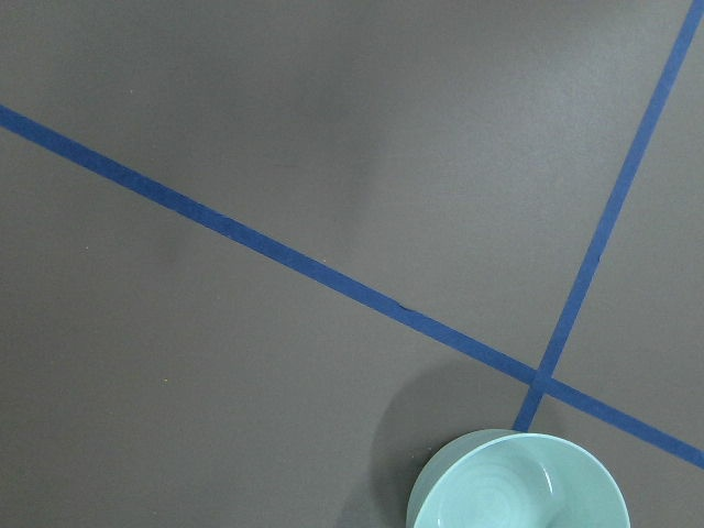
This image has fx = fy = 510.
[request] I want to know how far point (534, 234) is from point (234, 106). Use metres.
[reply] 0.188 metres
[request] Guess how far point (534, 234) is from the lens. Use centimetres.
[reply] 30.5 centimetres
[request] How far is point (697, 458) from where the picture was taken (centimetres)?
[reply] 31.9 centimetres
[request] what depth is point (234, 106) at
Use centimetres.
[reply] 28.1 centimetres
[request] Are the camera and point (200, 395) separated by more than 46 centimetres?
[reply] nope
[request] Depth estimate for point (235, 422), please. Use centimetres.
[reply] 27.9 centimetres
